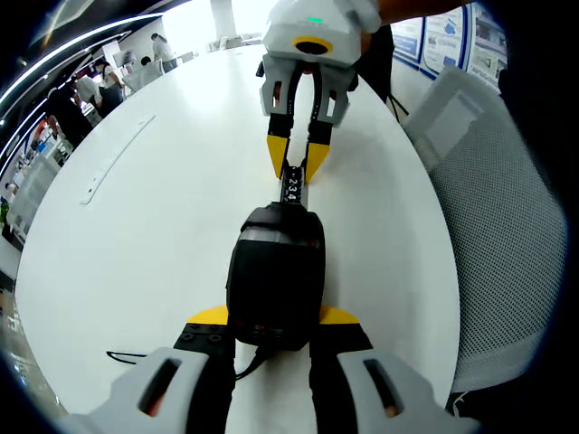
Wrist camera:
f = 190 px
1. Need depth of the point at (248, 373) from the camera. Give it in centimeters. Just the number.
11.2
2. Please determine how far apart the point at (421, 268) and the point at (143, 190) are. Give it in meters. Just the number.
0.357
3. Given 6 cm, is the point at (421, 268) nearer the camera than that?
No.
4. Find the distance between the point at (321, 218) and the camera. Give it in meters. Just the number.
0.183
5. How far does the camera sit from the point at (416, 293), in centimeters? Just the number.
13.7
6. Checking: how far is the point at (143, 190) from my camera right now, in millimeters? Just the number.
220
